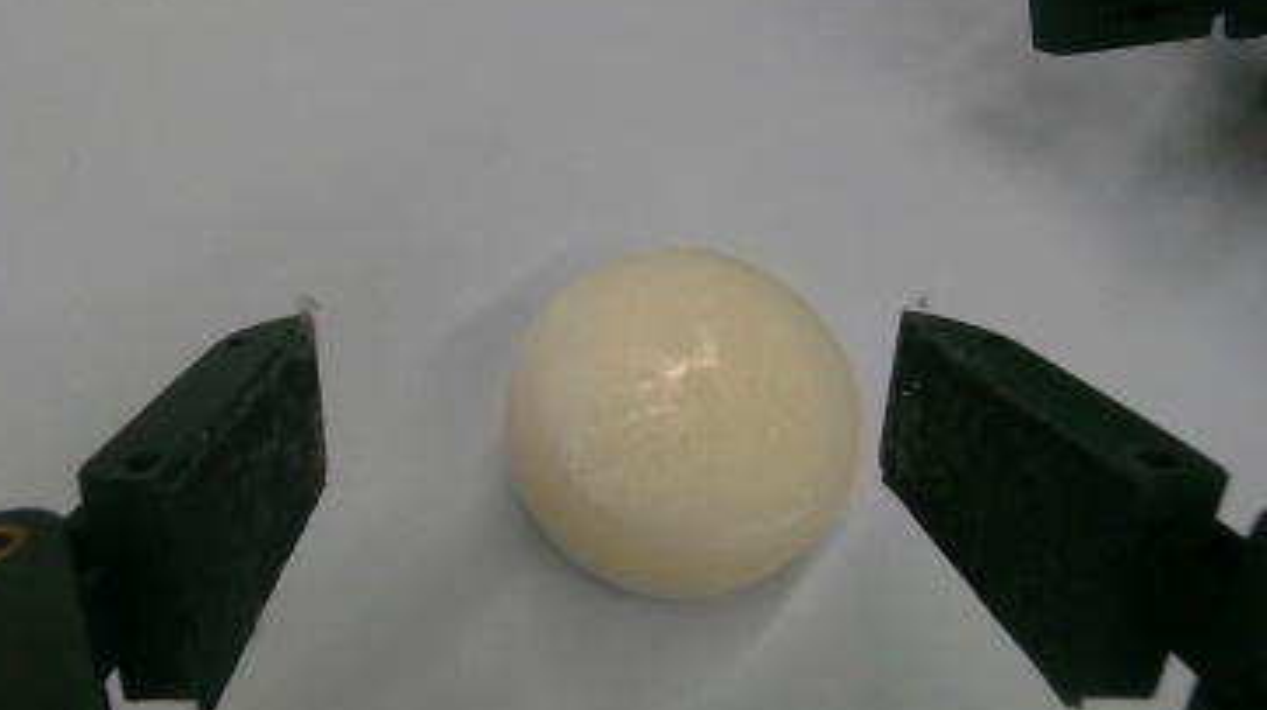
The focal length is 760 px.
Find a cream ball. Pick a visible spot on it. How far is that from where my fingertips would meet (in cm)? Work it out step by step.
Where the fingertips would meet: pixel (590, 365), depth ≈ 11.4 cm
Cream ball: pixel (684, 417), depth ≈ 13.3 cm
Ahead = object depth - fingertip depth = 13.3 - 11.4 = 1.9 cm
Right of the fingertips ≈ 1.8 cm
Down from the fingertips ≈ 1.1 cm
Straight-line distance = sqrt(ahead^2 + right^2 + down^2) = sqrt(1.9^2 + 1.8^2 + 1.1^2) = 2.8 cm
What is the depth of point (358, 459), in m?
0.16
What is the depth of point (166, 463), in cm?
6.6
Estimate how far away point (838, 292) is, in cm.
19.2
